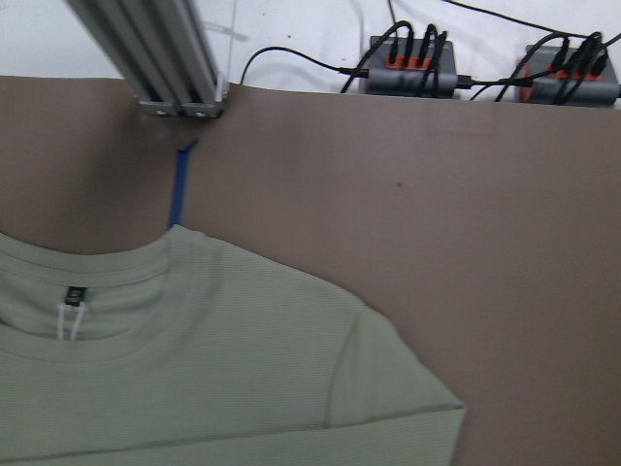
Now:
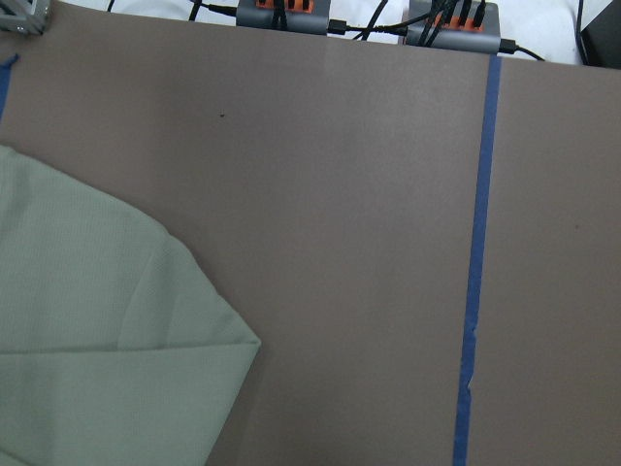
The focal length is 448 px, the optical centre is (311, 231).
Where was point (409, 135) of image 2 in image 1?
[581, 195]
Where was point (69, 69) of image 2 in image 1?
[246, 150]
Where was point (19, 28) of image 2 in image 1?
[199, 113]
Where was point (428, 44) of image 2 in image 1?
[564, 99]
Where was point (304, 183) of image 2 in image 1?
[488, 248]
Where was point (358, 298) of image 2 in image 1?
[554, 357]
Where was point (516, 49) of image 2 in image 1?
out of view
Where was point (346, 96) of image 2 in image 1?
[517, 161]
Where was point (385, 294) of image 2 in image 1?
[578, 351]
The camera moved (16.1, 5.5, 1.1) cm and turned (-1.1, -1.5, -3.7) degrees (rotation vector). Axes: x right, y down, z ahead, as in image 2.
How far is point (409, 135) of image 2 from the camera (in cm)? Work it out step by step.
Same point in image 1: (581, 195)
Lens distortion: small
Corrected for the turn = (581, 195) rotated by (1.1, 1.5, 3.7) degrees = (600, 204)
Parallax in x = 600 − 409 = 191 px
Pixels from centre = 600 − 311 = 289 px
Depth = (focal length × move right − pixels from centre × move ahead) ÷ parallax = (448 × 16.1 − 289 × 1.1) ÷ 191 = (7212.8 − 317.9) ÷ 191 = 6894.9 ÷ 191 = 36.1 cm
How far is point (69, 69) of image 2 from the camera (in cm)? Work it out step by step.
Same point in image 1: (246, 150)
Lens distortion: small
Corrected for the turn = (246, 150) rotated by (1.1, 1.5, 3.7) degrees = (263, 138)
Parallax in x = 263 − 69 = 194 px
Pixels from centre = 263 − 311 = -48 px
Depth = (focal length × move right − pixels from centre × move ahead) ÷ parallax = (448 × 16.1 − (-48) × 1.1) ÷ 194 = (7212.8 − (-52.8)) ÷ 194 = 7265.6 ÷ 194 = 37.5 cm
